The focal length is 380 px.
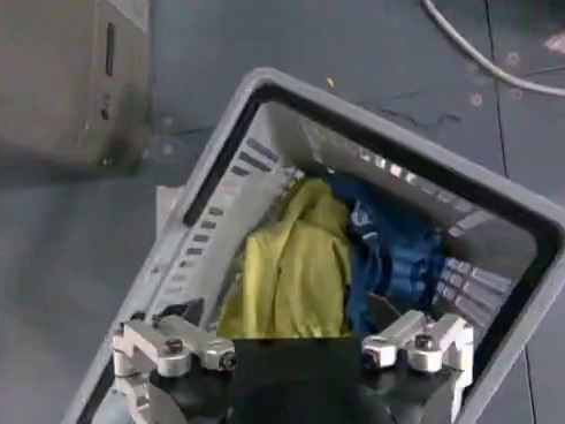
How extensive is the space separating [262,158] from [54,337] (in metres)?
0.605

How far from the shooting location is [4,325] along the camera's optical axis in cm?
78.3

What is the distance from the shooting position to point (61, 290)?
744 millimetres

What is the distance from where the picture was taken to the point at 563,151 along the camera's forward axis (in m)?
0.532

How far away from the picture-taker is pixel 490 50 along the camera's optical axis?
560mm

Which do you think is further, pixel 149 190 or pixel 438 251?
pixel 149 190

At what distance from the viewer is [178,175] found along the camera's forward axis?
2.232 ft

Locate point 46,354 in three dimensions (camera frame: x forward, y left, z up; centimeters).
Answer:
(75.1, 48.1, -29.0)

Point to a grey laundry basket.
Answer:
[548,231]

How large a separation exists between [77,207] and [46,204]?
3.21 inches

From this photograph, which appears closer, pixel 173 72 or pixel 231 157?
pixel 231 157

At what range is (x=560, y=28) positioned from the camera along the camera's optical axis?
21.20 inches

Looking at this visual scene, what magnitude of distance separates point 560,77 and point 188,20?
1.971ft

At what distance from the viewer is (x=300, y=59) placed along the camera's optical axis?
63.1cm

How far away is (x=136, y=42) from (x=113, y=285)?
44.5 cm

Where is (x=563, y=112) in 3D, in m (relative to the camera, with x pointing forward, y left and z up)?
(0.533, -0.386, 0.137)

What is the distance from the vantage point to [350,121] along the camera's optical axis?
0.350m
